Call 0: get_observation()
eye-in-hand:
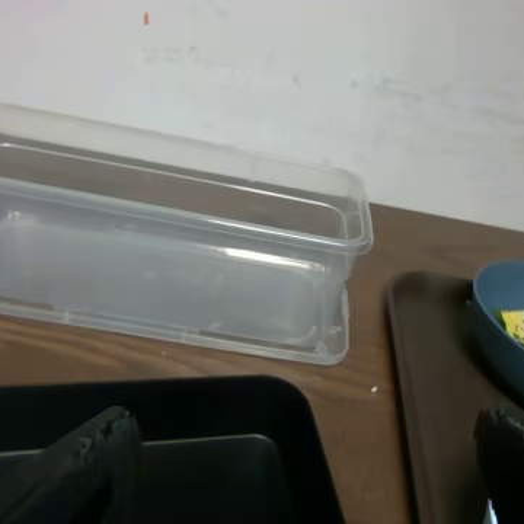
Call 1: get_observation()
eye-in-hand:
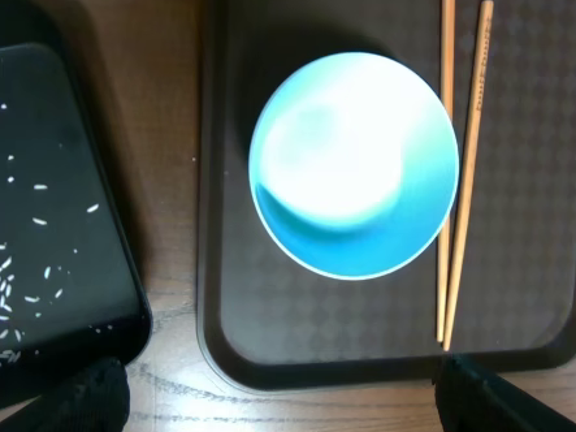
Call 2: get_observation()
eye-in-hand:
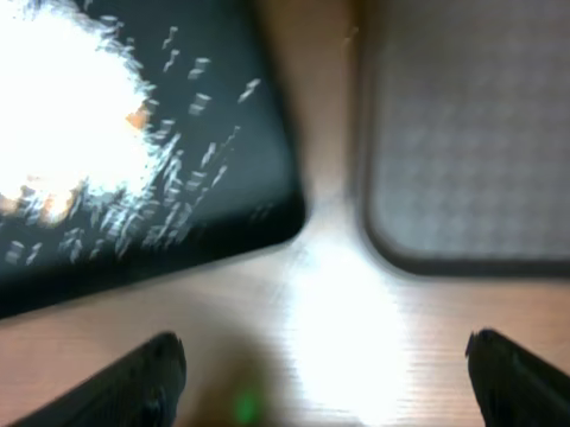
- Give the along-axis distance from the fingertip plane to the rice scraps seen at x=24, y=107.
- 0.145 metres
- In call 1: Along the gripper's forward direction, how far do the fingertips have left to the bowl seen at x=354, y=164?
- 0.190 metres
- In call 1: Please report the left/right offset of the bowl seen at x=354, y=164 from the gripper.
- right 0.049 metres
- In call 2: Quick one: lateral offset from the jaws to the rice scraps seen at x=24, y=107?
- left 0.165 metres
